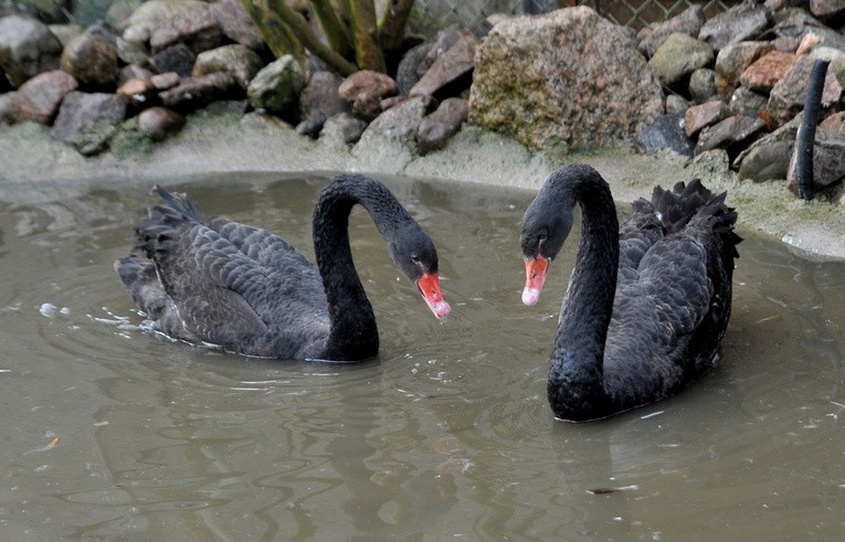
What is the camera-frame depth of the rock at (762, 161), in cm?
719.9
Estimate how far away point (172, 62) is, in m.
9.625
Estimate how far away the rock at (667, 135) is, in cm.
799.2
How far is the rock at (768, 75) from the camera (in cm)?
766.4
